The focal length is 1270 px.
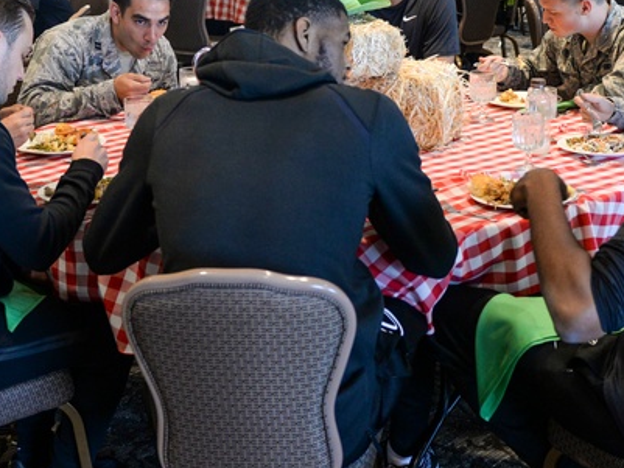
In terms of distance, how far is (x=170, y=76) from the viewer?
4222 millimetres

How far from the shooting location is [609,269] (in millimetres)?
2028

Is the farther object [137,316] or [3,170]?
[3,170]

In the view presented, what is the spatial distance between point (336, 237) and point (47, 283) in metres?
0.94

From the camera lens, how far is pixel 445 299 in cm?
294

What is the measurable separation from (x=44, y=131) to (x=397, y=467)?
4.50ft

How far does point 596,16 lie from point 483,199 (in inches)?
58.7

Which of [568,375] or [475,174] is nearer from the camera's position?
[568,375]

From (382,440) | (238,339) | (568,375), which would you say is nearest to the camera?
(238,339)

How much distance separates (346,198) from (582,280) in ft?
1.50

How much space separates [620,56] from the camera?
4.05 metres

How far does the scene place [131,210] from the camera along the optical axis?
7.99ft

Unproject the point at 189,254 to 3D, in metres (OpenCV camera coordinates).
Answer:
(-0.21, 0.03, 2.24)

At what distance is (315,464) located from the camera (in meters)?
2.25

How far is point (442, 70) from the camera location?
10.9 ft

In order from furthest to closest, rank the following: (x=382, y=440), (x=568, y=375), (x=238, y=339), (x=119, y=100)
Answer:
(x=119, y=100)
(x=382, y=440)
(x=568, y=375)
(x=238, y=339)

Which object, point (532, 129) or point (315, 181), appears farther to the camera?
point (532, 129)

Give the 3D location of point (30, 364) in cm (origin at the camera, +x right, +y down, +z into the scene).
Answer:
(-60, 28, 279)

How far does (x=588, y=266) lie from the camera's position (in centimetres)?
207

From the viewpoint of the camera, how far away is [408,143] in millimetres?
2385

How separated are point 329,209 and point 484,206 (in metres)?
0.69

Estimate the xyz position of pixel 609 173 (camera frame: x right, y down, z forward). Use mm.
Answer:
(727, -148, 3079)

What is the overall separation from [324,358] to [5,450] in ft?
5.46
